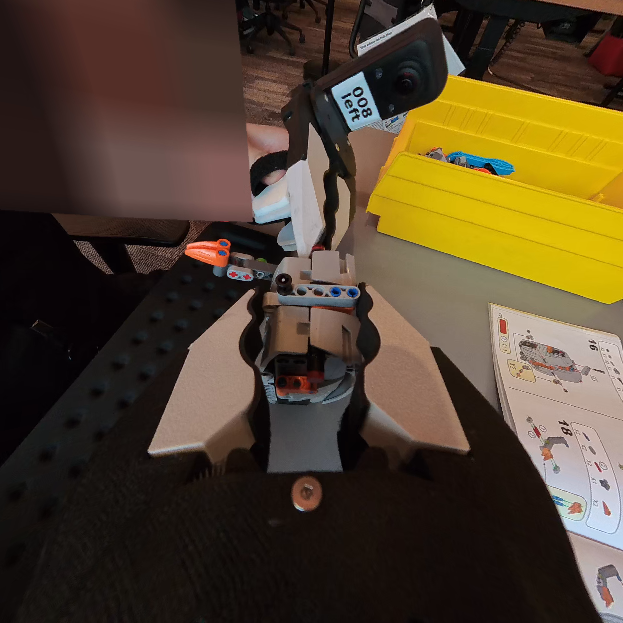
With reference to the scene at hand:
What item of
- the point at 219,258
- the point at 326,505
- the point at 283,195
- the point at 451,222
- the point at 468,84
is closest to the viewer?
the point at 326,505

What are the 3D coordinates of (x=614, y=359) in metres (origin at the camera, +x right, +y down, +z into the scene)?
(0.289, 0.046, 0.249)

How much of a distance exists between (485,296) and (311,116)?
0.244 metres

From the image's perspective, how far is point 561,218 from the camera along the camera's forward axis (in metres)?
0.228

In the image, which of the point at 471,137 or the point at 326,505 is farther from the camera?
the point at 471,137

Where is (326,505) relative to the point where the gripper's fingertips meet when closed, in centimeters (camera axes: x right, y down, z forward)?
(0.4, 4.9, -10.4)

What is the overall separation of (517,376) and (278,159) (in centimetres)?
26.6

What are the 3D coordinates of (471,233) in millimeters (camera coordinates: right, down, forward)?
(168, -82, 275)

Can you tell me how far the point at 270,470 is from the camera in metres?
0.188

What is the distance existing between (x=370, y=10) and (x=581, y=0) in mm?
1050

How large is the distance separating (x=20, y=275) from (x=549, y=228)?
47.4 cm

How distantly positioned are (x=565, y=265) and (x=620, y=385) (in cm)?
11.9

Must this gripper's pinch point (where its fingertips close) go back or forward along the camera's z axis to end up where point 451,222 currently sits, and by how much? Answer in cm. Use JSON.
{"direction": "forward", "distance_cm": 11.9}

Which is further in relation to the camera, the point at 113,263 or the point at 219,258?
the point at 113,263

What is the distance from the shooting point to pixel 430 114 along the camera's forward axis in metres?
0.363

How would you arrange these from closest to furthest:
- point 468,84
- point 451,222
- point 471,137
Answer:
point 451,222
point 468,84
point 471,137

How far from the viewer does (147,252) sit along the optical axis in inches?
47.03

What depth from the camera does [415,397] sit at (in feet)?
0.241

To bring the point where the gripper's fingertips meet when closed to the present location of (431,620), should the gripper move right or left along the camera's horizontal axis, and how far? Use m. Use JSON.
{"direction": "right", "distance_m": 0.018}

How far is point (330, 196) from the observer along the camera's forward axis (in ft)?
0.650

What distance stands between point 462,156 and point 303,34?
3456mm

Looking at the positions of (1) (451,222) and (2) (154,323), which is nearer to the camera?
(2) (154,323)

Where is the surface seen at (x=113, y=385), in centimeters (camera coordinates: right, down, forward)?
(-14.5, 5.4, 19.1)

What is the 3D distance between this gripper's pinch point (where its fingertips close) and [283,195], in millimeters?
69

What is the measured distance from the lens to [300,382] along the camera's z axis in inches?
5.09

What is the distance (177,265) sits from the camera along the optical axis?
0.251 m

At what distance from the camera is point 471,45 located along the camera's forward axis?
1745 millimetres
